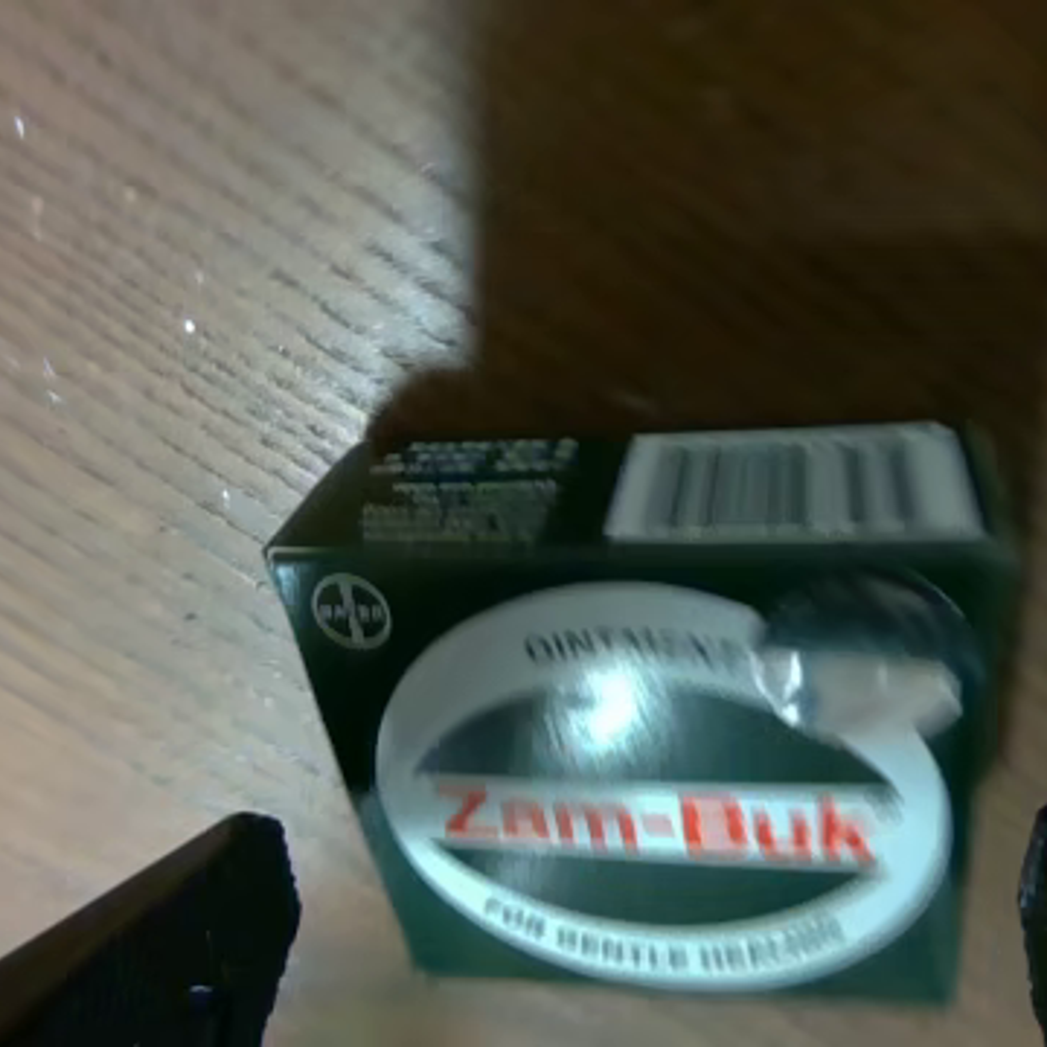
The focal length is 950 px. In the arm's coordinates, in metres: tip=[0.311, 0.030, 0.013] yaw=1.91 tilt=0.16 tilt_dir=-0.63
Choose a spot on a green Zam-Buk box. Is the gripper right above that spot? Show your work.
Green Zam-Buk box: pixel (655, 635)
Spot straight below the gripper: (623, 852)
Gap right in the picture ≈ 0.002 m
Gap up in the picture ≈ 0.028 m
Picture right, in the arm's axes = (cos(yaw), sin(yaw)) = (cos(1.91), sin(1.91)) = (-0.333, 0.943)
Picture up, in the arm's axes = (-sin(yaw), cos(yaw)) = (-0.943, -0.333)
Move = gap right * picture right + gap up * picture up = 0.002 * (-0.333, 0.943) + 0.028 * (-0.943, -0.333) = (-0.027, -0.007) m
New position = tip + move = (0.311, 0.030) + (-0.027, -0.007) = (0.284, 0.023) m
Length of the move = sqrt((-0.027)^2 + (-0.007)^2) = 0.028 m
Lined up (within 0.02 m)? 0.028 >= 0.02, so no
